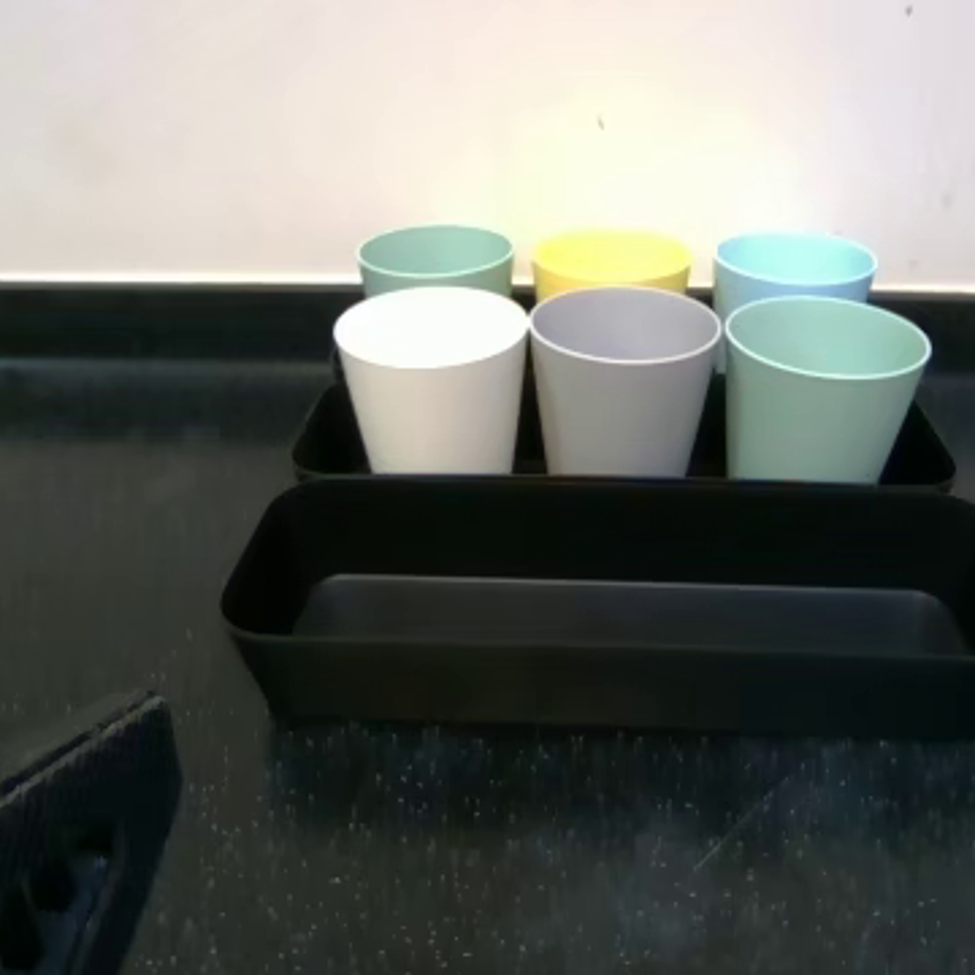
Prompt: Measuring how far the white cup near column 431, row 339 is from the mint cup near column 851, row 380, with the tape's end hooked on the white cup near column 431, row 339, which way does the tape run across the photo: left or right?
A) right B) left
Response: A)

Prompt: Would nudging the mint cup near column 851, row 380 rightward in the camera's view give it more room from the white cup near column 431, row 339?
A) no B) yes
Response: B)

